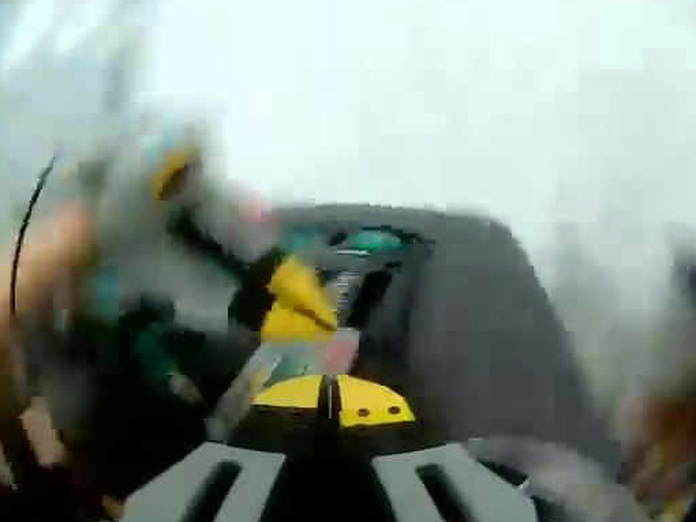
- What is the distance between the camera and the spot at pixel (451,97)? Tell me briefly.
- It's roughly 21.2 inches from the lens.
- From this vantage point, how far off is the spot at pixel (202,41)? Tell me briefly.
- Around 27.1 inches.
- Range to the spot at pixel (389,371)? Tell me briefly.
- Approximately 7.8 inches.
